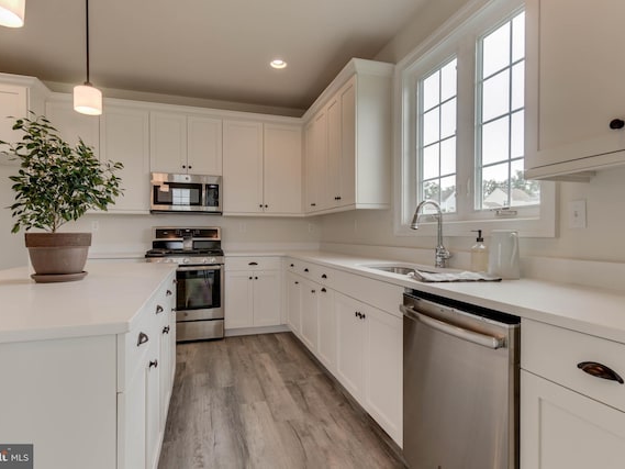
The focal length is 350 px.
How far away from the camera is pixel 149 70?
3.42 meters

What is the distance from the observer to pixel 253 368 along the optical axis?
2823 mm

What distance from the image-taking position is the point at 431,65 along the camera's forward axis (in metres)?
2.45

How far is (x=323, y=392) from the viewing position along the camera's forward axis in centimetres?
239

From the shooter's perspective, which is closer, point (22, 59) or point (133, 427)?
point (133, 427)

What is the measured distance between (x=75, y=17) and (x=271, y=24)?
148 cm

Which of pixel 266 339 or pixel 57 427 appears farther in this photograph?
pixel 266 339

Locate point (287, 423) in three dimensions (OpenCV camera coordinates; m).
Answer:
(-0.15, 1.10, 2.01)

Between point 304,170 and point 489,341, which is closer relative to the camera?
point 489,341

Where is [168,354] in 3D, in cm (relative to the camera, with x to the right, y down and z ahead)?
(-86, 72, 205)

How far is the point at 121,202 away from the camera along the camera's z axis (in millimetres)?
3577

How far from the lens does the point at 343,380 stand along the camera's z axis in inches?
89.2

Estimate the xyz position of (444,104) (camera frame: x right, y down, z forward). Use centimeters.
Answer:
(90, -88, 236)

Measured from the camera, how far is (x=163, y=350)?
70.0 inches

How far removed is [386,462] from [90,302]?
1492mm

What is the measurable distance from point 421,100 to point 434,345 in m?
1.92

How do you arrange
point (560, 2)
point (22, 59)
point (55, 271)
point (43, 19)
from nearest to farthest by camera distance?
point (560, 2) → point (55, 271) → point (43, 19) → point (22, 59)

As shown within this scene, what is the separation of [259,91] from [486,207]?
9.54 feet

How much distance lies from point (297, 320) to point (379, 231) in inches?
48.0

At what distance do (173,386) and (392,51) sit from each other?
3.12m

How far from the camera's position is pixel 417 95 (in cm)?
261

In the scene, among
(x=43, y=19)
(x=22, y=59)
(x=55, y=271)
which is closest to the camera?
(x=55, y=271)

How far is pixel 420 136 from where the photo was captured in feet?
8.52
